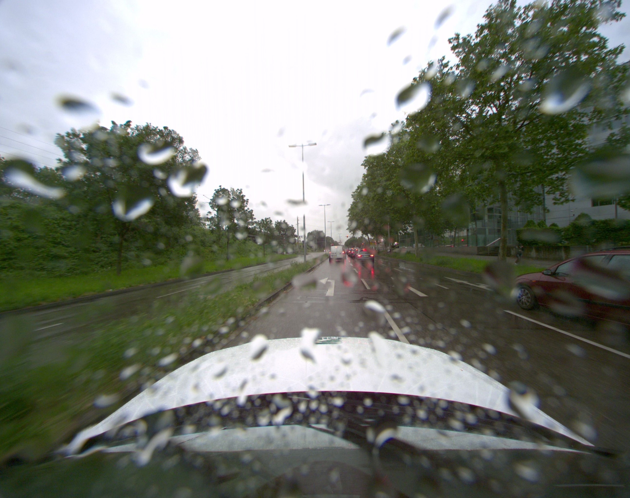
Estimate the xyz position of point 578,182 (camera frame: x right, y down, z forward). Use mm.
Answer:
(11645, -2880, 10582)

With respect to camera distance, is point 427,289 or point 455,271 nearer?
point 427,289

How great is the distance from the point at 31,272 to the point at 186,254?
15.9 m

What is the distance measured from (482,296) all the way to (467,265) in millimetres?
8992

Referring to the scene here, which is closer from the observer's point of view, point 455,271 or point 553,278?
point 553,278

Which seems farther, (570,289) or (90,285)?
(90,285)

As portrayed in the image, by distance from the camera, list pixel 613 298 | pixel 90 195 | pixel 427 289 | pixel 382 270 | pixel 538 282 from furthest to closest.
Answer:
1. pixel 382 270
2. pixel 90 195
3. pixel 427 289
4. pixel 538 282
5. pixel 613 298

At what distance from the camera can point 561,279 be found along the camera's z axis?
478 centimetres

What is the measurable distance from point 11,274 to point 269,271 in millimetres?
13901

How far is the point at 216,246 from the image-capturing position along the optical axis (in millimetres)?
38482

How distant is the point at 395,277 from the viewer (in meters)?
12.1

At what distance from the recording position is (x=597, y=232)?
682 inches

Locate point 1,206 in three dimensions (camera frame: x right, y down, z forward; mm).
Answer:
(-24049, -3052, 17833)

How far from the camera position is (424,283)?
9619 millimetres

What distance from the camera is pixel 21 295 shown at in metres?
8.08

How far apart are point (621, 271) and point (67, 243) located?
92.4 feet

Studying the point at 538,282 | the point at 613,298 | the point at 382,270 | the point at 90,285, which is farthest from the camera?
the point at 382,270

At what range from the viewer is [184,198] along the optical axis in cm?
1559

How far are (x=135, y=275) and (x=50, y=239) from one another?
7.84 metres

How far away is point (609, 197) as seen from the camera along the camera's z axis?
8.85 metres

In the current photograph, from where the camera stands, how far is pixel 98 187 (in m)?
13.0

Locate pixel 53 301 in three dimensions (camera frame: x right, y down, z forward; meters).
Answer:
(-9.52, 1.91, 8.44)

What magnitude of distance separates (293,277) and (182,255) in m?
22.3
